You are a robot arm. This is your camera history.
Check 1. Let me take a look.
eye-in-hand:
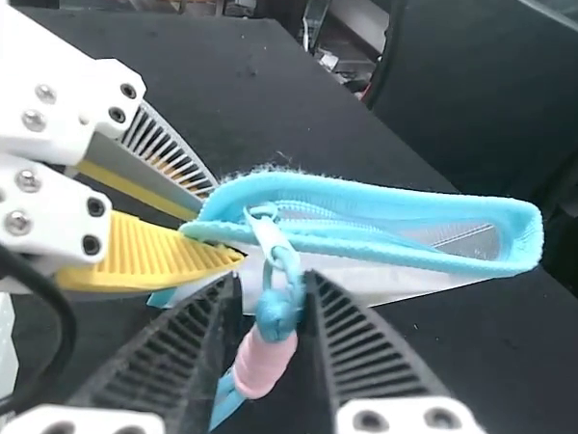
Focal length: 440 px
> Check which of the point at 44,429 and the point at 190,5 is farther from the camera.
The point at 190,5 is deeper.
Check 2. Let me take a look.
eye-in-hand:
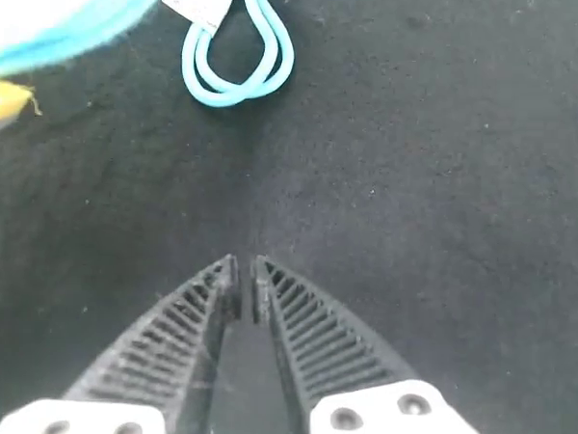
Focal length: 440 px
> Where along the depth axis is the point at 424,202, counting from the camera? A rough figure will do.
Estimated at 0.21 m.
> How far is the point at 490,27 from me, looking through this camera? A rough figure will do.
0.24 m or so.
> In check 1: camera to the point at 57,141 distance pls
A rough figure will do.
Looks like 0.11 m.
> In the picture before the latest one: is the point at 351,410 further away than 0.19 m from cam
No.
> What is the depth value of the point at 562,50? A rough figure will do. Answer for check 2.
I'd say 0.24 m.
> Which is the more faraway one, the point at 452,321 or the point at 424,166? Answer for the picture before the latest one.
It's the point at 424,166.
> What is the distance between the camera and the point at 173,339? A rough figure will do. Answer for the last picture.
Roughly 0.09 m.
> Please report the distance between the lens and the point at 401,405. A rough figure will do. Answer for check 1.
Roughly 0.08 m.
